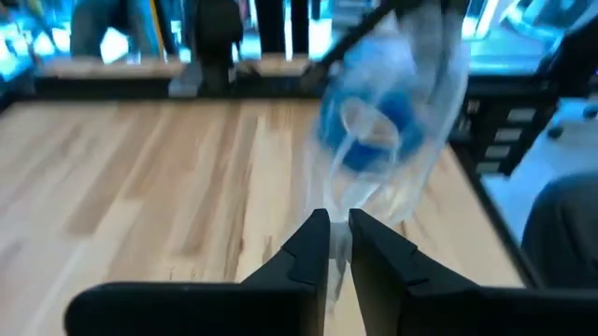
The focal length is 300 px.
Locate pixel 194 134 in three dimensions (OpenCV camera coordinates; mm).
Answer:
(-169, -58, 476)

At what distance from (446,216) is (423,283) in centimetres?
33.5

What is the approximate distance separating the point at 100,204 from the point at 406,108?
15.30 inches

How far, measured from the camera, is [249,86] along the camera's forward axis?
549mm

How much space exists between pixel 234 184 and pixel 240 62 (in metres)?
0.337

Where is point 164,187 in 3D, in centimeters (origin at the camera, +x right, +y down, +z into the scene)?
(-18.0, 2.1, 39.5)

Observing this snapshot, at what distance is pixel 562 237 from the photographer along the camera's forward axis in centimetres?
52.8

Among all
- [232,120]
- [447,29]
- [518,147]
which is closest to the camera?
[447,29]

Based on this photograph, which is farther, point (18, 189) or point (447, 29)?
point (18, 189)

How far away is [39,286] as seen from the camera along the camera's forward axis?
29.9cm

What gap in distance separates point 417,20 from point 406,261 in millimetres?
111

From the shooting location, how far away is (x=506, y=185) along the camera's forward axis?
1398 mm

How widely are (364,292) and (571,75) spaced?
0.631m

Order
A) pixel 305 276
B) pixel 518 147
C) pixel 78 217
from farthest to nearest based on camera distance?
pixel 518 147, pixel 78 217, pixel 305 276

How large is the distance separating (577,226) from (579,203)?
0.151ft

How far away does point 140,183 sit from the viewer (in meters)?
0.400

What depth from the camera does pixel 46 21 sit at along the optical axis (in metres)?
2.767

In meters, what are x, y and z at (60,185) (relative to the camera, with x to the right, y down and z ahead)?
(-0.323, 0.019, 0.399)

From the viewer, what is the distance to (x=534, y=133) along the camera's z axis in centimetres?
56.4

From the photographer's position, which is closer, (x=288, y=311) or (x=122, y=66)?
(x=288, y=311)

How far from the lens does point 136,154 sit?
443mm

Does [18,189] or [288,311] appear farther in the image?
[18,189]

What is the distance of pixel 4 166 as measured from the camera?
1.398ft
